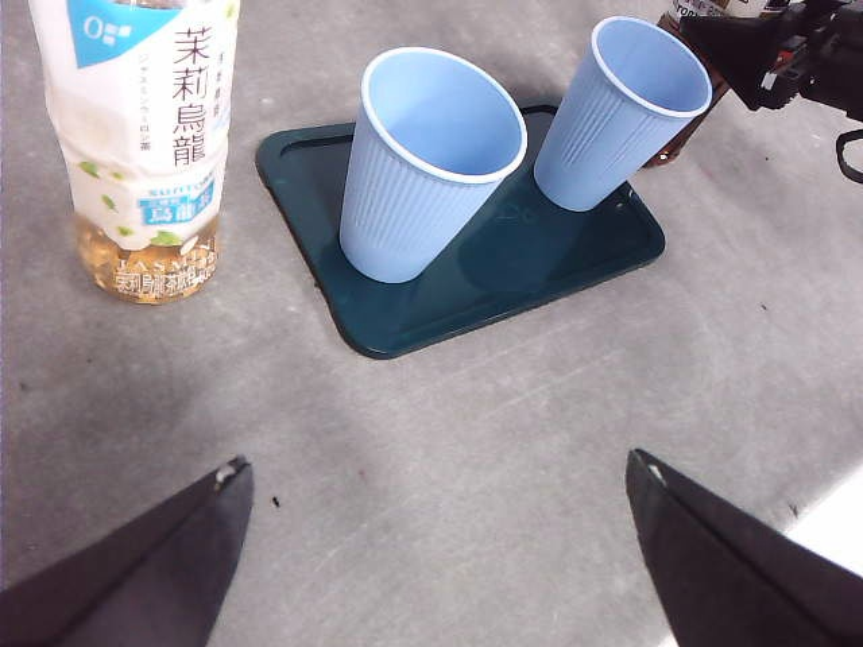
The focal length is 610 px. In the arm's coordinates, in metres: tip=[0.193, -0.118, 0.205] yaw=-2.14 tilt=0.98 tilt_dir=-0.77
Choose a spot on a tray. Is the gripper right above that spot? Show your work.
Tray: at (526, 252)
Spot straight below the gripper: (321, 618)
Error right in the image ~ 0.110 m
Error up in the image ~ 0.226 m
Image right, in the arm's axes = (cos(yaw), sin(yaw)) = (cos(-2.14), sin(-2.14)) = (-0.539, -0.842)
Image up, in the arm's axes = (-sin(yaw), cos(yaw)) = (0.842, -0.539)
Move = error right * image right + error up * image up = 0.110 * (-0.539, -0.842) + 0.226 * (0.842, -0.539) = (0.131, -0.214) m
New position = tip + move = (0.193, -0.118) + (0.131, -0.214) = (0.324, -0.332) m
Distance to move = sqrt(0.131**2 + (-0.214)**2) = 0.251 m
Lined up (within 0.02 m)? 0.251 >= 0.02, so no
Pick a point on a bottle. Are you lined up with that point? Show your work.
Bottle: at (139, 70)
Spot straight below the gripper: (321, 618)
Error right in the image ~ -0.091 m
Error up in the image ~ 0.127 m
Image right, in the arm's axes = (cos(yaw), sin(yaw)) = (cos(-2.14), sin(-2.14)) = (-0.539, -0.842)
Image up, in the arm's axes = (-sin(yaw), cos(yaw)) = (0.842, -0.539)
Move = error right * image right + error up * image up = -0.091 * (-0.539, -0.842) + 0.127 * (0.842, -0.539) = (0.156, 0.008) m
New position = tip + move = (0.193, -0.118) + (0.156, 0.008) = (0.349, -0.110) m
Distance to move = sqrt(0.156**2 + 0.008**2) = 0.156 m
Lined up (within 0.02 m)? 0.156 >= 0.02, so no
